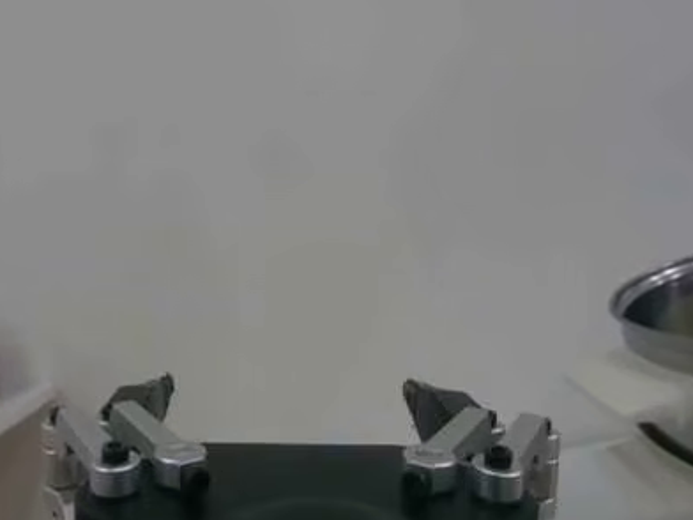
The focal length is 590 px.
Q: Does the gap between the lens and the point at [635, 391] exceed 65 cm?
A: No.
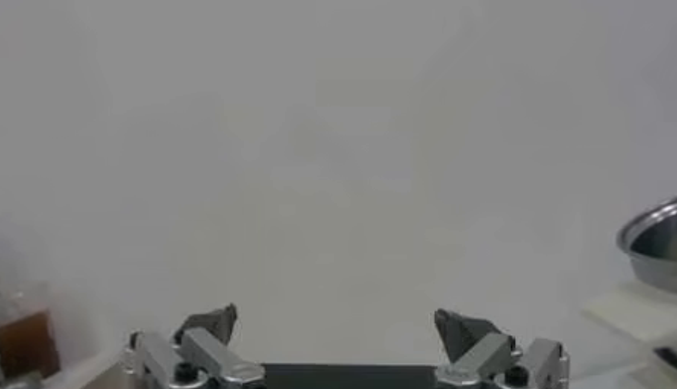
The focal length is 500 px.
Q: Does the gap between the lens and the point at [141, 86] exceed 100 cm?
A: No.
